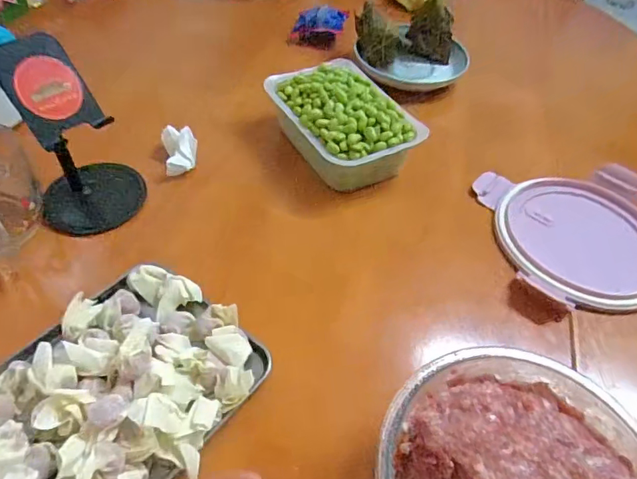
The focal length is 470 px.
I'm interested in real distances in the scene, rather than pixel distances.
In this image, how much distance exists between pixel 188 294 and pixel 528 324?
290mm

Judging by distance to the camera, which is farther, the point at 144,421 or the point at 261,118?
the point at 261,118

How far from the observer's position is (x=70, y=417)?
1.007ft

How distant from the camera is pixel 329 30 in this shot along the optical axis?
70.5cm

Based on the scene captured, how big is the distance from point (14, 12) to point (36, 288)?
0.562 m

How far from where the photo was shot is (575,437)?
29.1 centimetres

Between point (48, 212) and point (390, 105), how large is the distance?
356 mm

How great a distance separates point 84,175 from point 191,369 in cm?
25.1

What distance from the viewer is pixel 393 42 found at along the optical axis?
2.098 ft

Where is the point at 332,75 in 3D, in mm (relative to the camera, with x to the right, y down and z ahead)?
(16, -188, 535)

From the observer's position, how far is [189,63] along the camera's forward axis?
2.297 feet

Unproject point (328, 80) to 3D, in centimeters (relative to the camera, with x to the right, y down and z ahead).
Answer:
(1.2, -17.8, 52.4)

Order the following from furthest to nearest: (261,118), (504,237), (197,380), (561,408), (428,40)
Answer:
(428,40), (261,118), (504,237), (197,380), (561,408)

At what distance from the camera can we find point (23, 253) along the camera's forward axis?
0.413m

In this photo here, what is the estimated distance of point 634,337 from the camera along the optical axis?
0.409m

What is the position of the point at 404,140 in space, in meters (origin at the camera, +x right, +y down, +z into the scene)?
(0.088, -0.102, 0.482)

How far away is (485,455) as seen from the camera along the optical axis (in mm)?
278

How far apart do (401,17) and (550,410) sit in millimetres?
553

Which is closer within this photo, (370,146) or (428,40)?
(370,146)

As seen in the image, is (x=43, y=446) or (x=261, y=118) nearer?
(x=43, y=446)

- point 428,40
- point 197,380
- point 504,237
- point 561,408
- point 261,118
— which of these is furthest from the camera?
point 428,40

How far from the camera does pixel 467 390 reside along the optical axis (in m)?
0.310
